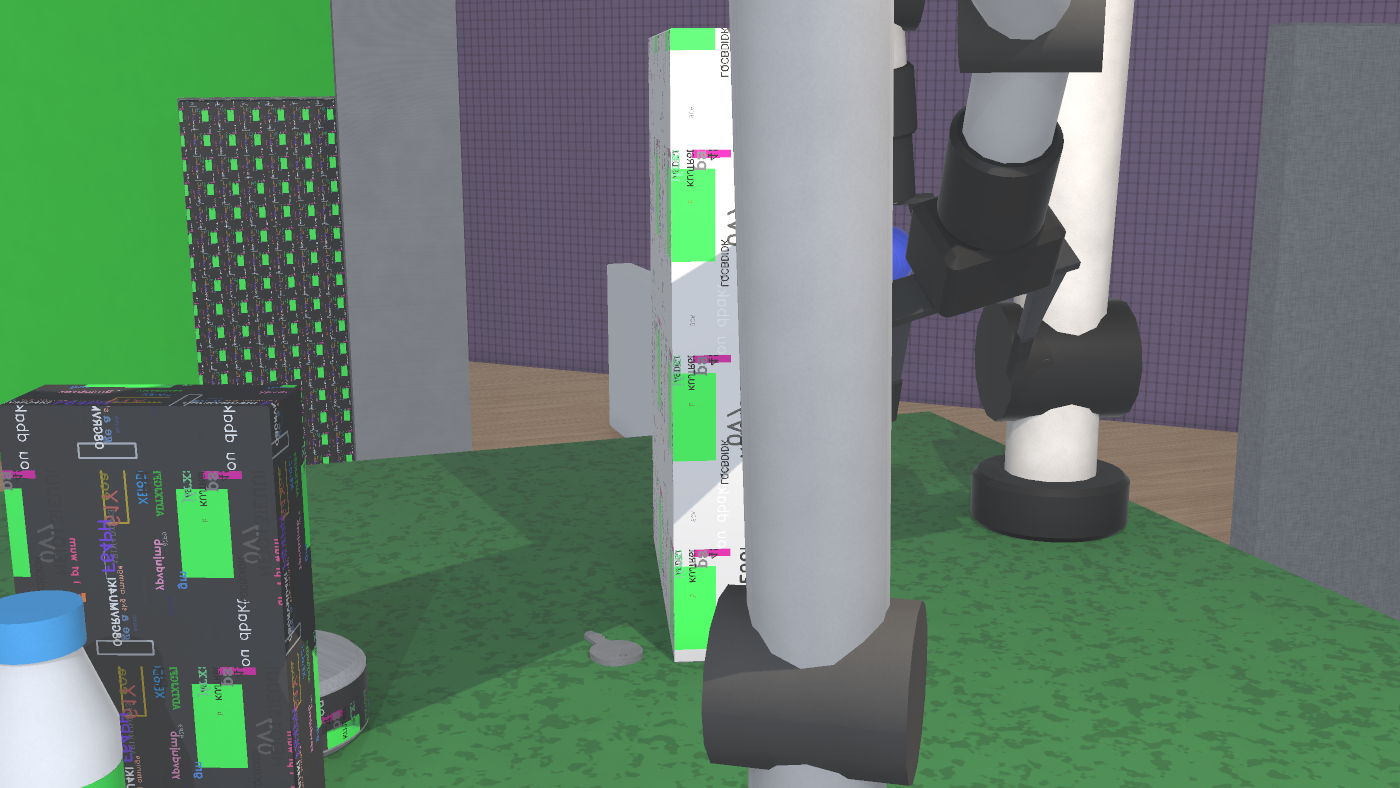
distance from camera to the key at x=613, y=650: 76 cm
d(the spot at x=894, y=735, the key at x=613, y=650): 38 cm
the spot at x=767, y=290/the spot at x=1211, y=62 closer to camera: The spot at x=767, y=290
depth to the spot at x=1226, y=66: 372 cm
